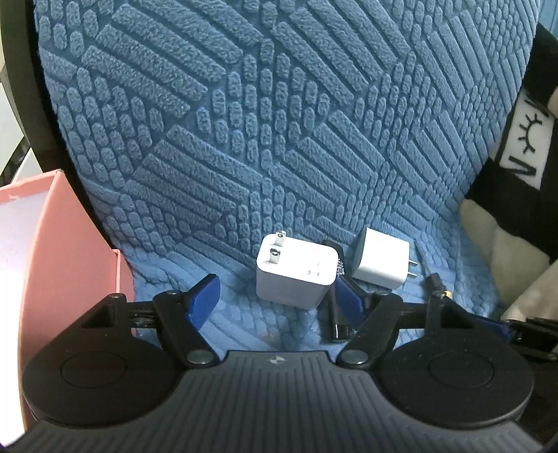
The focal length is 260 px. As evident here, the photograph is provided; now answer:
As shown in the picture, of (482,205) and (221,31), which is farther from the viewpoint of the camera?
(482,205)

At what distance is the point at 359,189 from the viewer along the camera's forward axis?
190 mm

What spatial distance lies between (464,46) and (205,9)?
165mm

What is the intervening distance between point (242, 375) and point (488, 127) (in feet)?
0.876

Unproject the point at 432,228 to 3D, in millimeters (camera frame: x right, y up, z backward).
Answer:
(167, -10, -251)

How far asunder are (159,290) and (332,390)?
179 mm

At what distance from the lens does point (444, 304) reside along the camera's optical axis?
0.083 m

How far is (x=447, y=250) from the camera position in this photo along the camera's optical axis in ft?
0.777

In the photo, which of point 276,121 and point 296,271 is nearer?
point 276,121

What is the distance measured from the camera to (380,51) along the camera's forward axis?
117 millimetres

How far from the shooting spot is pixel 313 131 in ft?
0.480

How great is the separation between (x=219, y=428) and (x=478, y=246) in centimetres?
31.6

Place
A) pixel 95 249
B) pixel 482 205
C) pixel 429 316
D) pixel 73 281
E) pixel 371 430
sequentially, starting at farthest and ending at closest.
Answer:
pixel 482 205, pixel 95 249, pixel 73 281, pixel 429 316, pixel 371 430

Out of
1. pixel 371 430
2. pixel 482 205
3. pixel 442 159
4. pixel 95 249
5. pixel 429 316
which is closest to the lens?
pixel 371 430

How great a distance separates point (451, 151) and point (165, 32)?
0.724ft

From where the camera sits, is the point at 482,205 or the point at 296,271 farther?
the point at 482,205

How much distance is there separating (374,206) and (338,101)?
0.102 meters

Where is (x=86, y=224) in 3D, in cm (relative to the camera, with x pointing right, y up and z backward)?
(-11.7, -0.3, -12.9)

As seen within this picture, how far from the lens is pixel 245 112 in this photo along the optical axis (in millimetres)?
128

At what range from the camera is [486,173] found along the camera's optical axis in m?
0.219

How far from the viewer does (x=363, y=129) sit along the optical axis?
0.155 metres

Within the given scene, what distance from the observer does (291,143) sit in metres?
0.149

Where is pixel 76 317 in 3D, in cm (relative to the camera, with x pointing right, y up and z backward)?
(-10.0, -4.9, -9.4)
